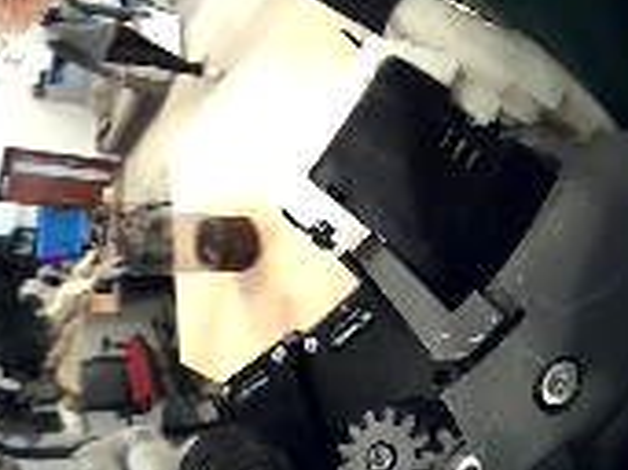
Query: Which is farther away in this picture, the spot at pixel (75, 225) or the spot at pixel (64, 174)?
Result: The spot at pixel (64, 174) is more distant.
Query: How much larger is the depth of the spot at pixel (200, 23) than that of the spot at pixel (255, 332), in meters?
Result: 1.52 metres more distance.
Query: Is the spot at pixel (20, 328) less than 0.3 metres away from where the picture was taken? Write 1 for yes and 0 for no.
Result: 1
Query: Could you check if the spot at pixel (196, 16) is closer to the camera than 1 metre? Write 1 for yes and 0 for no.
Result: 0
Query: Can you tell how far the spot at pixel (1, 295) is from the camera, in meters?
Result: About 0.14 metres from the camera.
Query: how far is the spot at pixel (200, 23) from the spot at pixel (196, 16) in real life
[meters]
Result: My estimate is 0.22 metres.
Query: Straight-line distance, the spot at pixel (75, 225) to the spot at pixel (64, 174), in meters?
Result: The distance is about 2.57 metres.
